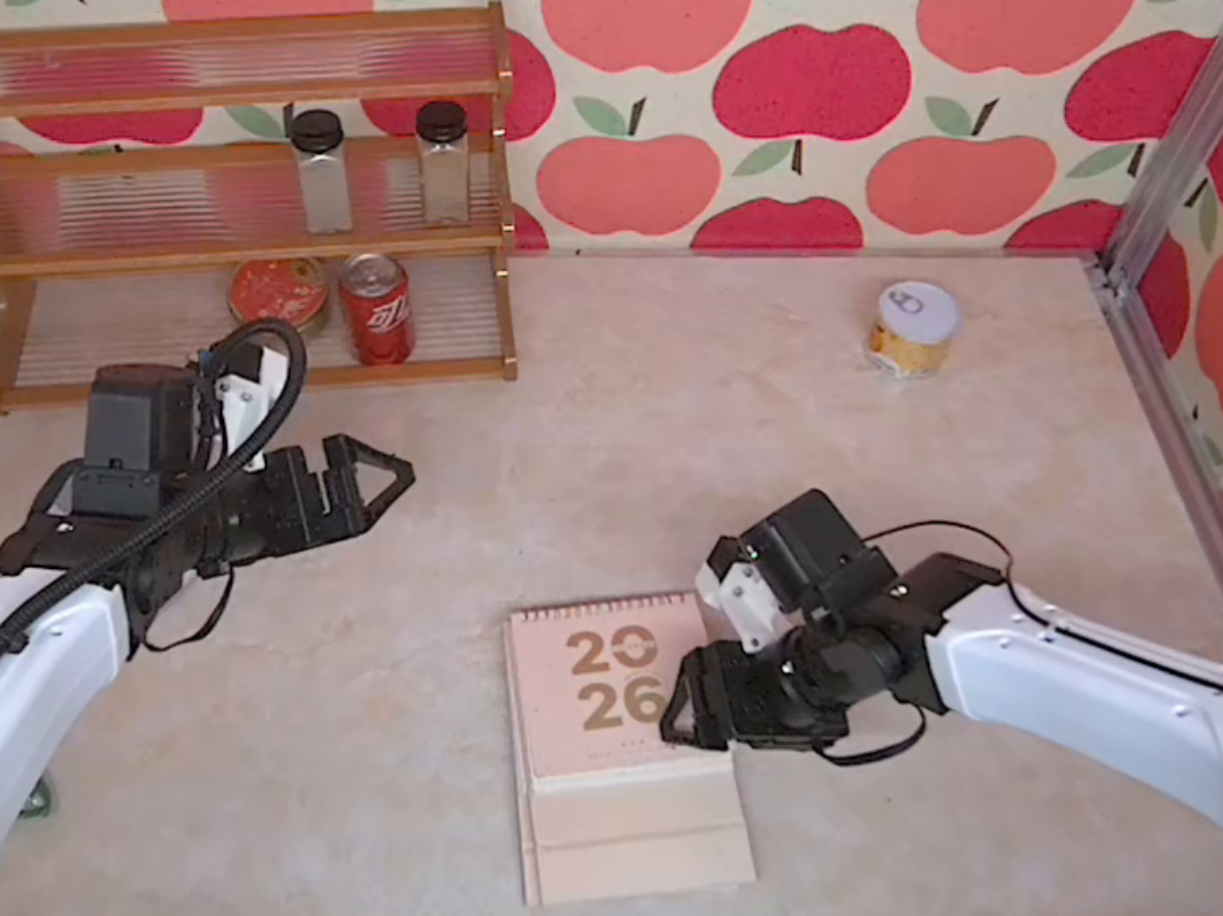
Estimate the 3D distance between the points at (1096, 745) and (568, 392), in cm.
62.6
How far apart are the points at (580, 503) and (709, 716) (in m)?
0.287
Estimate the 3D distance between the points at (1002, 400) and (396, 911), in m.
0.712
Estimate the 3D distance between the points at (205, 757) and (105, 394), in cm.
37.4
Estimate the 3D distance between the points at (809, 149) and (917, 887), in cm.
67.8
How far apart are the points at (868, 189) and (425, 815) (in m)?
0.756
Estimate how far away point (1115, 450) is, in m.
1.084
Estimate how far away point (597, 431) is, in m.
1.100
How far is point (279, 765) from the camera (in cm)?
89.7
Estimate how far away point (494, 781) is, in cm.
88.4
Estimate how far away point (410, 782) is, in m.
0.891
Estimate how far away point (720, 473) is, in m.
1.069
